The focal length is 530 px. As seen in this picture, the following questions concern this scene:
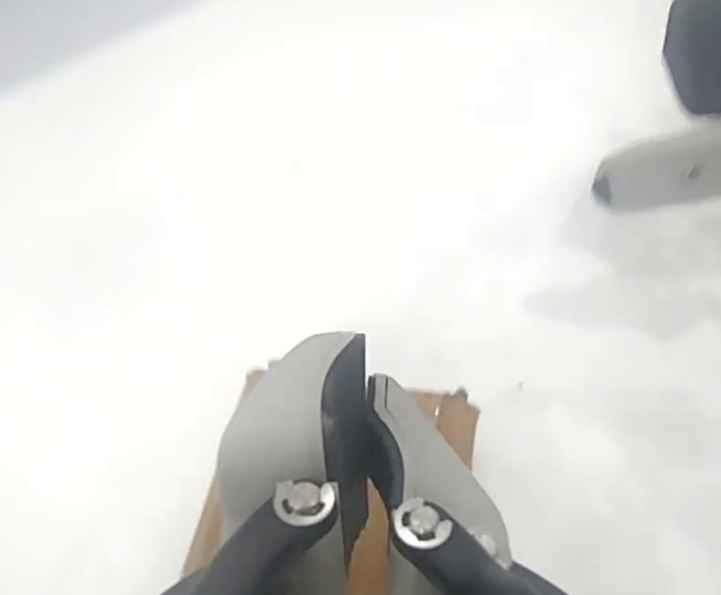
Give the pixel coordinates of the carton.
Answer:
[455,423]

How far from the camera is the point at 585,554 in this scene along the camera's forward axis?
20.6cm

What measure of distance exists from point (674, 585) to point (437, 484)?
0.173 meters

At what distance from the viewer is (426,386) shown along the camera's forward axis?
10.00 inches

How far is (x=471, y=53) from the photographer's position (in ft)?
1.215

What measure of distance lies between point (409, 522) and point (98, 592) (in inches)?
8.29

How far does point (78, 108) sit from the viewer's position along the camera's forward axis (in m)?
0.386

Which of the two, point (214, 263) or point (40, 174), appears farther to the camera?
point (40, 174)

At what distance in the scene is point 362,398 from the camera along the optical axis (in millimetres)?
121

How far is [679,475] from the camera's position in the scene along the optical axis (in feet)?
0.715

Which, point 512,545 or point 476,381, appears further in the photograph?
point 476,381

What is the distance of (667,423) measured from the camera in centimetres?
23.0

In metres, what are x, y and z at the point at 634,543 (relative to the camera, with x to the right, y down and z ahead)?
(0.116, 0.103, 0.206)

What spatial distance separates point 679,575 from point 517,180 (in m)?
0.218

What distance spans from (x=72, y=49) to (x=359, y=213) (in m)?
0.754

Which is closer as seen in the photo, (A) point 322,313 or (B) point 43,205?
(A) point 322,313

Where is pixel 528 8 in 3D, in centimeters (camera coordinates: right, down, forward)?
(11.5, -19.6, 38.7)

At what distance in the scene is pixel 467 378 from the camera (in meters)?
0.254
